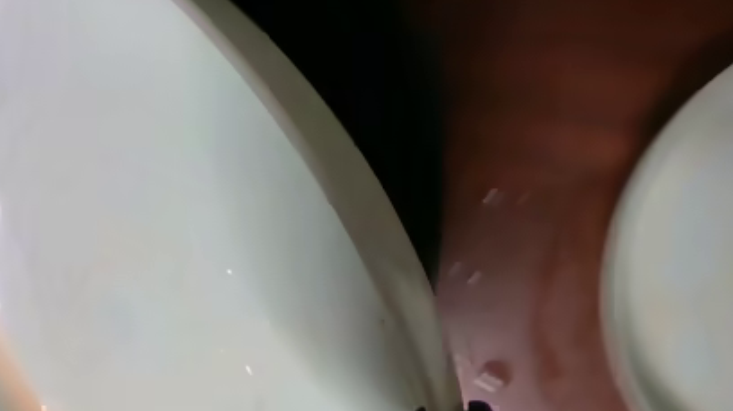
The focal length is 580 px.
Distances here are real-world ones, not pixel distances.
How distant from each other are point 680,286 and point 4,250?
0.698ft

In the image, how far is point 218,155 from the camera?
0.10m

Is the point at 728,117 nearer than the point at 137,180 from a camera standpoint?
No

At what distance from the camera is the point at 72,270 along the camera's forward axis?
0.13m

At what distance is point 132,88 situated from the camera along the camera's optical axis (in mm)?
106

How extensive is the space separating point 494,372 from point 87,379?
0.15 m

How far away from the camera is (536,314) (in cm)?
22.4

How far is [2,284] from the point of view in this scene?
0.15 metres

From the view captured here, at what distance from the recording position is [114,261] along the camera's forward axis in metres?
0.13

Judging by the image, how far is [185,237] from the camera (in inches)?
4.53

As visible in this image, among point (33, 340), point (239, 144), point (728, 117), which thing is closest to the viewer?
point (239, 144)

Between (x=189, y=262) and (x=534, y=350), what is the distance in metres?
0.16

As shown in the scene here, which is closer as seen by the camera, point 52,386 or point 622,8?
point 52,386

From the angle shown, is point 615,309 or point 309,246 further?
point 615,309

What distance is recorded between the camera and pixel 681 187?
0.673 feet

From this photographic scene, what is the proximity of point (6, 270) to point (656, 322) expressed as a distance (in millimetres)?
208

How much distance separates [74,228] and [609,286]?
18.0cm

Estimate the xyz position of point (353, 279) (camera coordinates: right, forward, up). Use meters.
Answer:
(-0.002, 0.101, -0.013)

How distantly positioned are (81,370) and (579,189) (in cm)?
17.2

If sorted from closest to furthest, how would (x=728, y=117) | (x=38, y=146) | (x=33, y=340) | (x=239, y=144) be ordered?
(x=239, y=144) → (x=38, y=146) → (x=33, y=340) → (x=728, y=117)

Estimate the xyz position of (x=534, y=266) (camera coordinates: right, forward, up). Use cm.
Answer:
(6.7, 22.3, -2.4)

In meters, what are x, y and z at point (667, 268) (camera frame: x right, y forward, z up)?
(0.115, 0.209, -0.024)

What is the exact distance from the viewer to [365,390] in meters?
0.11
